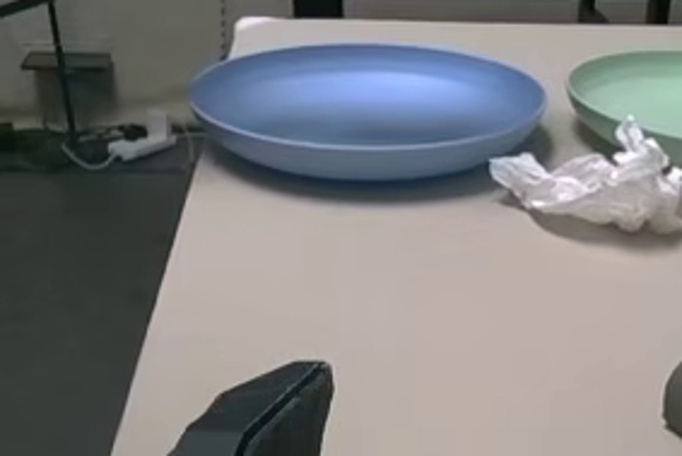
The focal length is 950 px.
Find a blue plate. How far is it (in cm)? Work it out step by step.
Position in the image: (353, 109)
Opposite edges: (196, 112), (543, 112)
Size in the image = 543 - 196 = 347 px
True size ≈ 17.9 cm
Distance = focal length × true size / size in the image = 950 × 17.9 / 347 = 49.0 cm
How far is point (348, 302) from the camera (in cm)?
34.5
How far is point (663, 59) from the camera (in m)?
0.62
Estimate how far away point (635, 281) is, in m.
0.38
